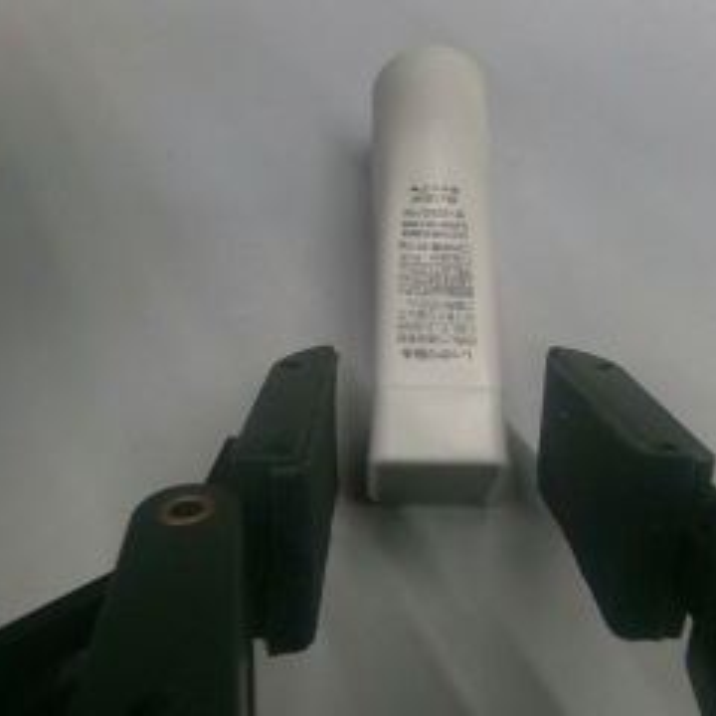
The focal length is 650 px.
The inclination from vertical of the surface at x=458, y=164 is 77°.
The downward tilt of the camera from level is 59°.
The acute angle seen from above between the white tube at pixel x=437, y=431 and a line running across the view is 88°.
